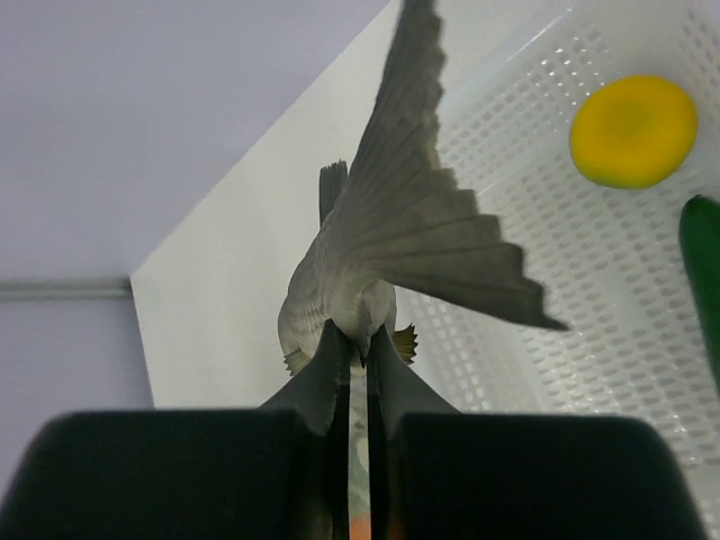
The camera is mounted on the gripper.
point [660, 196] camera range - 12 in
measured depth of the grey-brown fish @ [394, 225] - 4 in
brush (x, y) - not in the image
closest between point [115, 124] and point [621, 38] - point [621, 38]
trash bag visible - no
